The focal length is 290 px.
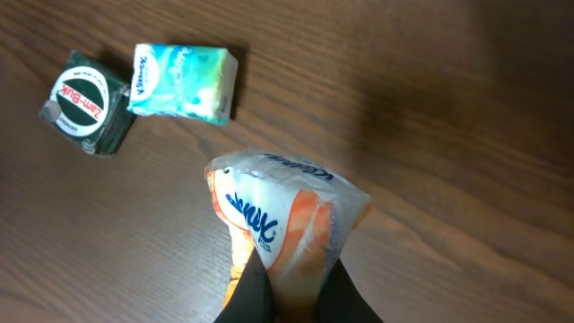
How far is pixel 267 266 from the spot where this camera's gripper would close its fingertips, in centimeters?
2.3

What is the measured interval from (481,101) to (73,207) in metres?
0.336

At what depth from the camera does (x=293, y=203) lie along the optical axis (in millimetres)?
68

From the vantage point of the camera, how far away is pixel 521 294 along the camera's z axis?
0.188 m

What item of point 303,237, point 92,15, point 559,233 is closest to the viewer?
point 303,237

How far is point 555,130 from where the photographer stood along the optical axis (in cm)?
18.8

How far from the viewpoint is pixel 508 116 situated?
0.193m

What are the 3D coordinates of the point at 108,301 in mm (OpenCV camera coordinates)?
(-149, 120, 244)

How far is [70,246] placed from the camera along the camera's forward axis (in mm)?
254

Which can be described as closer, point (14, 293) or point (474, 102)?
point (474, 102)

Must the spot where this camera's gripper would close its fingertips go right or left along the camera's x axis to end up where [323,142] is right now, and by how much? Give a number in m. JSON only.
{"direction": "right", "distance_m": 0.029}

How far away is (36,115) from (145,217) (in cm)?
14.7

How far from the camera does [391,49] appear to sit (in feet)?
0.686

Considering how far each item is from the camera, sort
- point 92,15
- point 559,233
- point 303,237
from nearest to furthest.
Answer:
1. point 303,237
2. point 559,233
3. point 92,15

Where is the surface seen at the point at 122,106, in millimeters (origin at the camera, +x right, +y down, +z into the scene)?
(-128, -42, 229)

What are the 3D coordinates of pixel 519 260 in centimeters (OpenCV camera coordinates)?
(15.4, 6.6, 18.8)

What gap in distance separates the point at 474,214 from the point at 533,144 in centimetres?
5.9

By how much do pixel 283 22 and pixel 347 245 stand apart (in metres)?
0.175

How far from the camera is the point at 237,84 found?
9.06 inches

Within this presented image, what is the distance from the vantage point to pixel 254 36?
0.229m

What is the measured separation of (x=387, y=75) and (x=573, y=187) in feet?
0.452

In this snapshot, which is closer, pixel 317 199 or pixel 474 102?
pixel 317 199

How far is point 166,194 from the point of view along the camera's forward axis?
0.781 feet

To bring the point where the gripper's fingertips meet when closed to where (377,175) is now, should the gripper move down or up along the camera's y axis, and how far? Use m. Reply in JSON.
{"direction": "up", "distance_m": 0.024}

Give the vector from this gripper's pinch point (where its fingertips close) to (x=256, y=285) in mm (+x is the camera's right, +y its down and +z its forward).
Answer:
(-6, -6, -28)

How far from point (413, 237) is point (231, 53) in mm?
194

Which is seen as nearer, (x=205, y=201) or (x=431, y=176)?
(x=431, y=176)
